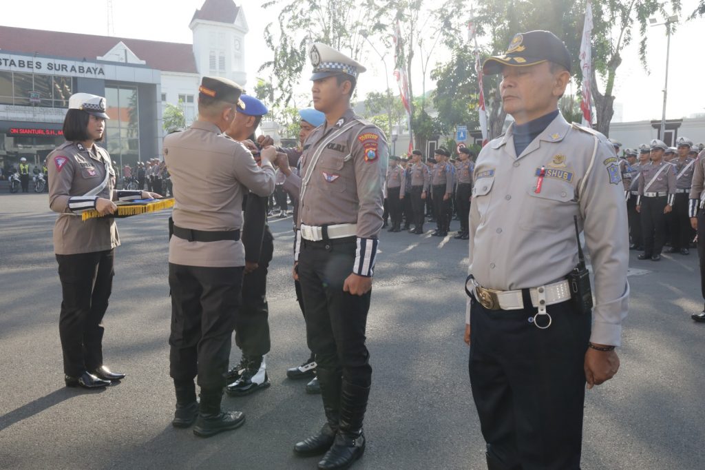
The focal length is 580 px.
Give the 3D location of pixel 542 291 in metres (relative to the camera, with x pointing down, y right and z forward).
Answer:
(0.22, 0.73, 2.22)

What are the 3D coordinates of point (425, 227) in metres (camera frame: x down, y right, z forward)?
(-0.22, 2.19, 17.25)

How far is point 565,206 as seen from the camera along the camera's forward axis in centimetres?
221

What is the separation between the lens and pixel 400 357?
4.97 m

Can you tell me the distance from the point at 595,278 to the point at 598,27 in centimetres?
2479

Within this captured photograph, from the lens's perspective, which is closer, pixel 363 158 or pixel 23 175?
pixel 363 158

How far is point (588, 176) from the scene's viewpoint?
217 centimetres

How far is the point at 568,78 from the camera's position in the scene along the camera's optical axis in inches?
92.2

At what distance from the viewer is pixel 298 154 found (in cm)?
477

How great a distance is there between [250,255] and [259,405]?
1046 mm

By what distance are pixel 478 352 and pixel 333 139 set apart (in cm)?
146

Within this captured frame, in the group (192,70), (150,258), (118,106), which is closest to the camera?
(150,258)

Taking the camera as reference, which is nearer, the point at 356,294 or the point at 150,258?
the point at 356,294

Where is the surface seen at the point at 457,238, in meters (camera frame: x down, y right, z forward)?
(0.09, 2.58, 14.18)

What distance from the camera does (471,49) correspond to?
30.6m

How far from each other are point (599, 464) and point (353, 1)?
31.0 m

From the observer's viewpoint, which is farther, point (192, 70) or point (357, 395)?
point (192, 70)

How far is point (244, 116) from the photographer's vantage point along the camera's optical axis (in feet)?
13.4

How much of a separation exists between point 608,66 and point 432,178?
44.2 ft

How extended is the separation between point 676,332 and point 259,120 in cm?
462

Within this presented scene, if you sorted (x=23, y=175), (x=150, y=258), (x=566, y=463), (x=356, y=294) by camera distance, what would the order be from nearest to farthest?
(x=566, y=463)
(x=356, y=294)
(x=150, y=258)
(x=23, y=175)

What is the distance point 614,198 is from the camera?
215cm

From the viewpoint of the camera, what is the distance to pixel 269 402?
4.06 metres
